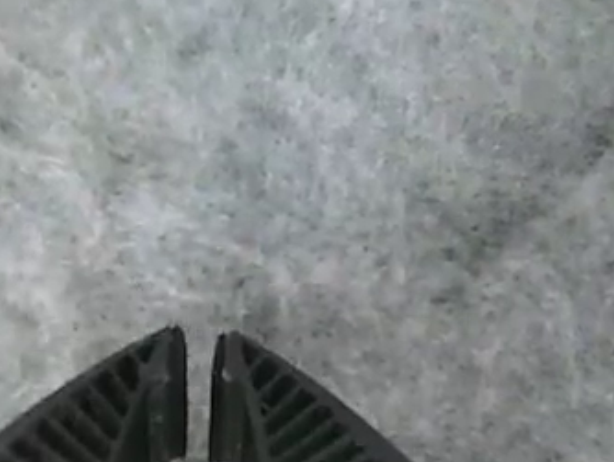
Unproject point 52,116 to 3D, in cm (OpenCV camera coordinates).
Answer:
(-3.9, -1.7, 12.4)

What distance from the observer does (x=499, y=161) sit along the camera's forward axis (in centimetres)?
13.8

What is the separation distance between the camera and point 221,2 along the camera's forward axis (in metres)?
0.13

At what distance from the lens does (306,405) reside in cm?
11.4

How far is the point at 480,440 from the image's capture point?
138 mm

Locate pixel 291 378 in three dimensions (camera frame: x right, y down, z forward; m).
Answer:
(-0.002, 0.020, 0.115)

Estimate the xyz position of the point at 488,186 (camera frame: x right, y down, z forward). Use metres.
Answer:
(0.029, -0.007, 0.138)

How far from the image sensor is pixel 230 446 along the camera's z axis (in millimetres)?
116

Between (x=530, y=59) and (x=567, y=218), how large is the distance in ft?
0.09

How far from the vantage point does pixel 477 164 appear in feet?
0.45

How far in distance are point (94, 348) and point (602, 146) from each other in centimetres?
8.8

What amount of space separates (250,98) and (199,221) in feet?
0.07

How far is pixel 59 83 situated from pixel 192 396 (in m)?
0.05

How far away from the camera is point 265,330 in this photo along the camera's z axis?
13.0 centimetres

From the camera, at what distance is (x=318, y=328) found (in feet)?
0.43

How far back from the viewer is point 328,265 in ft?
0.43

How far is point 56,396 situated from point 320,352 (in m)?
0.04
